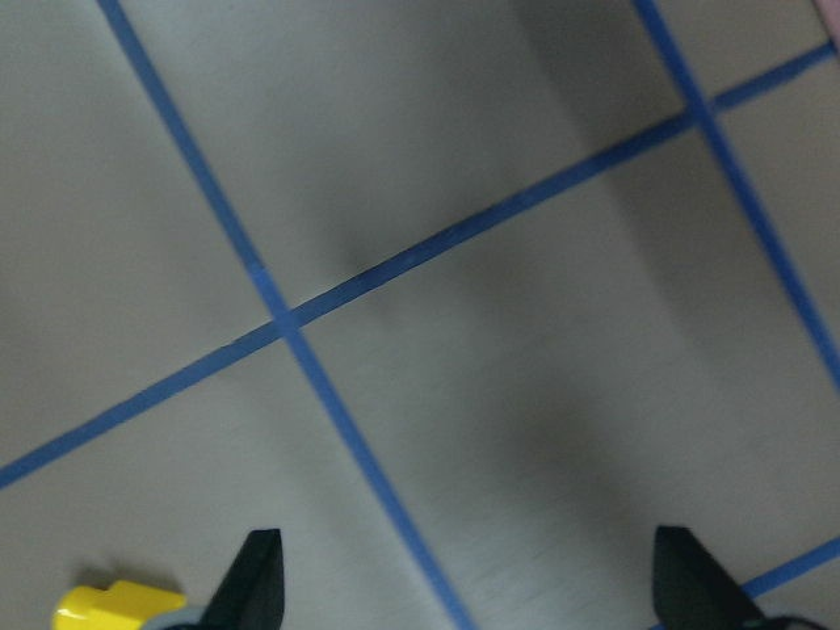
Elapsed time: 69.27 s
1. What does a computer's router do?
A router passes data between devices on a local network and other networks such as the internet.
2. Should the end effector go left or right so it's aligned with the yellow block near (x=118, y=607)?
Pretty sure it's left.
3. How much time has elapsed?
69.27 s
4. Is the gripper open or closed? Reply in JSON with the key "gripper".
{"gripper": "open"}
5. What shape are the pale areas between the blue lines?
Rectangular
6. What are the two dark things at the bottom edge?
They are the fingers of the gripper.
